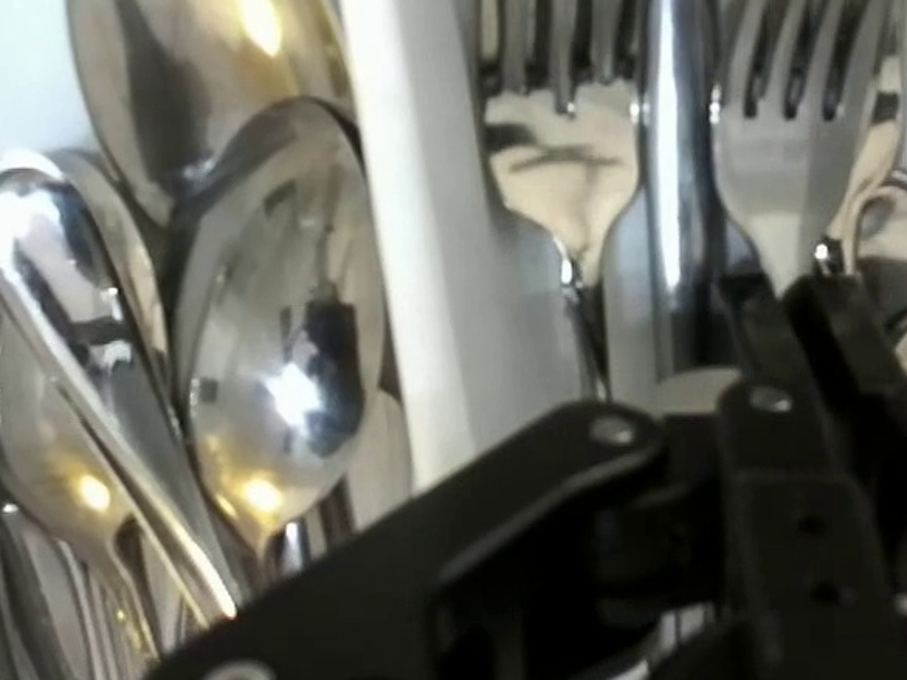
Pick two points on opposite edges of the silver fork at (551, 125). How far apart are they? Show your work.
Physical size ≈ 2.3 cm
Endpoints: (482, 124), (636, 127)
Apparent size = √((636 - 482)² + (127 - 124)²) = 154 px
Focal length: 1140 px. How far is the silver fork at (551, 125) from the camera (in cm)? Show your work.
Depth = focal length · physical size / apparent size = 1140 · 2.3 / 154 = 17.0 cm
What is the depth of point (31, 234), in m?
0.169
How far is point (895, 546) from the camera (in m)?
0.127
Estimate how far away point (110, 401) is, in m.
0.170
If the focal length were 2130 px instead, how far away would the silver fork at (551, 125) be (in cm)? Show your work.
Depth = focal length · physical size / apparent size = 2130 · 2.3 / 154 = 31.8 cm
